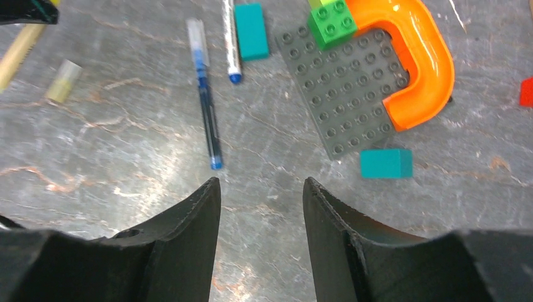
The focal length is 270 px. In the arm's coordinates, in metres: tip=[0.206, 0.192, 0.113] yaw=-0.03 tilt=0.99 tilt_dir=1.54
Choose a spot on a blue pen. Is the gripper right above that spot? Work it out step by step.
Blue pen: at (206, 104)
Where the gripper would land: (263, 181)
Offset right in the image ≈ -0.052 m
Offset up in the image ≈ 0.069 m
Image right, in the arm's axes = (cos(yaw), sin(yaw)) = (cos(-0.03), sin(-0.03)) = (1.000, -0.030)
Image up, in the arm's axes = (-sin(yaw), cos(yaw)) = (0.030, 1.000)
Move = offset right × image right + offset up × image up = -0.052 × (1.000, -0.030) + 0.069 × (0.030, 1.000) = (-0.050, 0.071) m
Goal = tip + move = (0.206, 0.192) + (-0.050, 0.071) = (0.156, 0.263) m
Distance to move = √((-0.050)² + 0.071²) = 0.087 m
Lined up (within 0.02 m)? 0.087 ≥ 0.02, so no
